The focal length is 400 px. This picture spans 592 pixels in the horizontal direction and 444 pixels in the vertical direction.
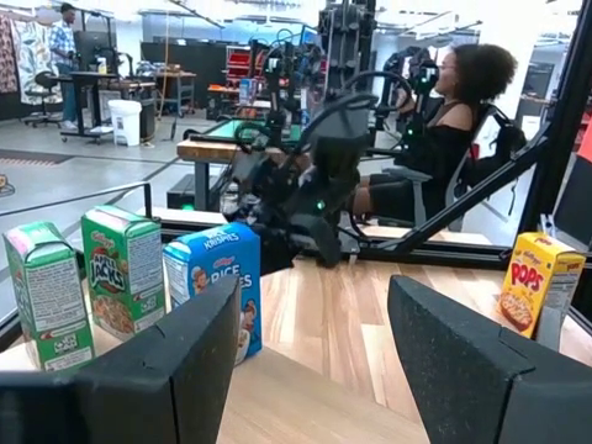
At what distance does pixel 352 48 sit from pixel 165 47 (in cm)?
489.8

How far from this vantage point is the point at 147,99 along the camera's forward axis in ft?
16.714

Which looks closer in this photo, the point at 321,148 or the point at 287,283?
the point at 321,148

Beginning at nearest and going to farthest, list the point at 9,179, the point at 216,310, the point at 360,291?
the point at 216,310, the point at 360,291, the point at 9,179

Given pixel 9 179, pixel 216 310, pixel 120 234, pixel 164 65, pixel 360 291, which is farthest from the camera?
pixel 164 65

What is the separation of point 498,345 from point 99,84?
5.710 meters

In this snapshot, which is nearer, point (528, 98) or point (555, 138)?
point (555, 138)

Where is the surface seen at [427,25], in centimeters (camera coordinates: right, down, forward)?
(136.1, -204.1, 417.4)

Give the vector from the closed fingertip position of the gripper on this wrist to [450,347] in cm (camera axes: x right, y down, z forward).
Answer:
(2.2, 0.4, -3.4)

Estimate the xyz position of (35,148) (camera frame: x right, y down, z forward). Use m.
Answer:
(-3.209, -0.904, 4.788)

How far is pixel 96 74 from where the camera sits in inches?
186.05

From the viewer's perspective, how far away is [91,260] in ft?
1.297

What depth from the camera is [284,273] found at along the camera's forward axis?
0.668m

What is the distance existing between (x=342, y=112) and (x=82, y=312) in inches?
12.22

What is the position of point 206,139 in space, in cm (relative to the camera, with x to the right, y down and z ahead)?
(-42.4, -38.8, 188.2)

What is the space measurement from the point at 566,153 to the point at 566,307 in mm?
272

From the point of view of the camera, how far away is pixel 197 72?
4.904m

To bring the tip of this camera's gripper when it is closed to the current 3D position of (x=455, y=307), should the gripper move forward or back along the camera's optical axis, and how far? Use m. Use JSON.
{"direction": "back", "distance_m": 0.025}

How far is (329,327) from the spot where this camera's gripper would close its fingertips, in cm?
44.0

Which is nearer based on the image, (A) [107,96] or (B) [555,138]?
(B) [555,138]

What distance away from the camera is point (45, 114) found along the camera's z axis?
5213mm

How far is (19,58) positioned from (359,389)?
5.361m

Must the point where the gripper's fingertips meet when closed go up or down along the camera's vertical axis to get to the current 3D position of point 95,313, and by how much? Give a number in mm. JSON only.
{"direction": "down", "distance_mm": 80}

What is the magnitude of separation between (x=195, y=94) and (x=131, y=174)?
5.097ft

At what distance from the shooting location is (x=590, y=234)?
3154 millimetres

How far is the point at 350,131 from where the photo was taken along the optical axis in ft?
1.335

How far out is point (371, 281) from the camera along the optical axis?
0.662m
